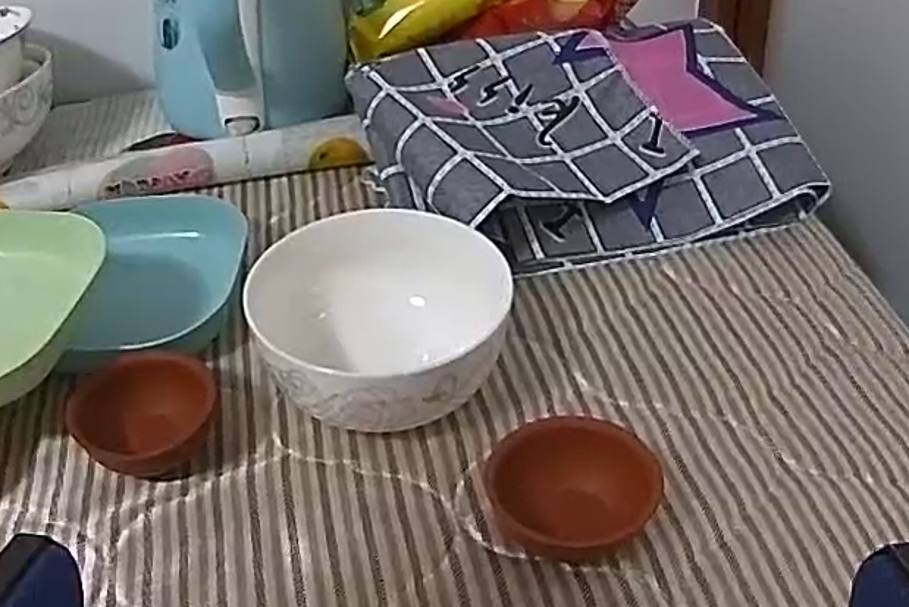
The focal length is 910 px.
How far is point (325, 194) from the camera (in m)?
0.586
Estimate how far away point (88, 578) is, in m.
0.349
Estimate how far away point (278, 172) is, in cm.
59.9
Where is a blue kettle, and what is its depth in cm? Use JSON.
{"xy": [248, 11], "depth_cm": 57.1}
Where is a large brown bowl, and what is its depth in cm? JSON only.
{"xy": [576, 488], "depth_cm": 38.2}
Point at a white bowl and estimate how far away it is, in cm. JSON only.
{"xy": [372, 315], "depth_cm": 45.6}
